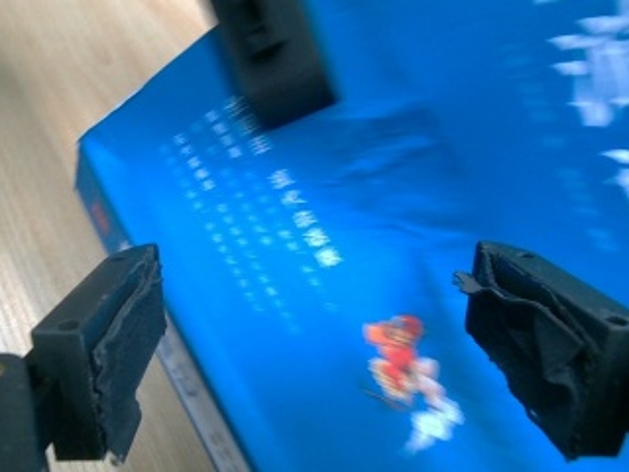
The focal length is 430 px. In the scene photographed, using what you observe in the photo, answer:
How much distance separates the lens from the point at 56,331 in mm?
56

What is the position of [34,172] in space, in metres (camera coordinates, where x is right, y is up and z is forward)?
(-0.122, 0.028, 0.175)

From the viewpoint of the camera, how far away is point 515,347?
0.078 meters

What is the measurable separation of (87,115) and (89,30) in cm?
7.6

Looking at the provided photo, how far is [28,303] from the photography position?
145mm

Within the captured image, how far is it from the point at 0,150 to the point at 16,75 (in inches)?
2.09

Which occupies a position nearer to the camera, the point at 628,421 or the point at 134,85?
the point at 628,421

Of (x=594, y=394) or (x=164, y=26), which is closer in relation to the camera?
(x=594, y=394)

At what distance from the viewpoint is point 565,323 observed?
6.7 centimetres

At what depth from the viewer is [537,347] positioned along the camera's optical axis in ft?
0.236

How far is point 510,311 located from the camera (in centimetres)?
7.9

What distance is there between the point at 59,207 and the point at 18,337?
0.188 feet

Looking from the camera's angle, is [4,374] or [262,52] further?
[262,52]

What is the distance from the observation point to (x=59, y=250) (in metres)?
0.159

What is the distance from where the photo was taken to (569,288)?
7.1cm

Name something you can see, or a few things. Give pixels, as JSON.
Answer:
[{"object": "blue cover", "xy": [413, 197]}]

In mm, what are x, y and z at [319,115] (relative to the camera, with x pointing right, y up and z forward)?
(1, 36, 127)

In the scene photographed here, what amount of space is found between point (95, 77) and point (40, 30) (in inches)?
1.91
